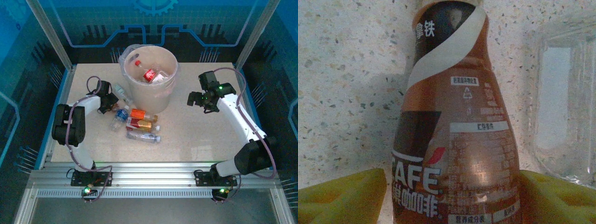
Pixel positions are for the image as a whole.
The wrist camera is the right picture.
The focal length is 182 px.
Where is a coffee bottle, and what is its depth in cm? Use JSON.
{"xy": [456, 140], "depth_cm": 6.4}
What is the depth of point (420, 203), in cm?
6.5
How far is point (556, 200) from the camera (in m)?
0.061
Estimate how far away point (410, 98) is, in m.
0.076
